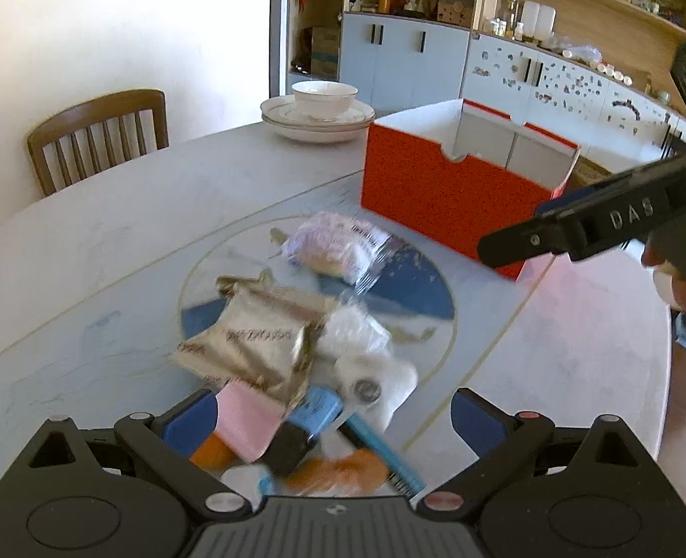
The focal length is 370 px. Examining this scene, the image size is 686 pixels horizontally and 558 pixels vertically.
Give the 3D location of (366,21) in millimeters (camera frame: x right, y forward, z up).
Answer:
(175, 2148, 1805)

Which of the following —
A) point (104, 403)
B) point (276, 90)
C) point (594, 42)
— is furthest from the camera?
point (276, 90)

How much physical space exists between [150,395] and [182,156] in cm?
44.2

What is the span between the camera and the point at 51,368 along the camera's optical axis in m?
0.24

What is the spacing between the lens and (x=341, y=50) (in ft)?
7.94

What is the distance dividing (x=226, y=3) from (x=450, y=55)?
1443mm

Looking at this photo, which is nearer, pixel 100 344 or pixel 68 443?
pixel 68 443

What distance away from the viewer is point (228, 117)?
1.30 metres

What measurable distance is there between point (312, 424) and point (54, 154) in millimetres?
1164

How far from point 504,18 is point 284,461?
99.13 inches

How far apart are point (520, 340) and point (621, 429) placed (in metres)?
0.25

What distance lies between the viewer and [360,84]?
2469mm

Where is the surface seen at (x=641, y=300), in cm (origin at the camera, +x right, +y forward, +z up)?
(39.2, 37.0, -2.1)

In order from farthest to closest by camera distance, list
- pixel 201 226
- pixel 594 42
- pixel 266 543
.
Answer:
pixel 594 42 → pixel 201 226 → pixel 266 543

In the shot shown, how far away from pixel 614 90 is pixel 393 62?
4.692 feet

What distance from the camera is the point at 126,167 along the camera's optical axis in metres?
0.52

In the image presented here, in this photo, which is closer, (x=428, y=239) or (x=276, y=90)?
(x=428, y=239)

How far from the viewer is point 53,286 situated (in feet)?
1.01

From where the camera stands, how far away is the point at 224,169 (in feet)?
1.69

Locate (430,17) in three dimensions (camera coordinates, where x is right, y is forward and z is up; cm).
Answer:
(59.6, 202.8, 178.9)

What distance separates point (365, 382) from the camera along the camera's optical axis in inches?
9.05

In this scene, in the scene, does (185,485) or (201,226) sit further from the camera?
(201,226)

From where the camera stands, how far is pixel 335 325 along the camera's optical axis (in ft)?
0.89
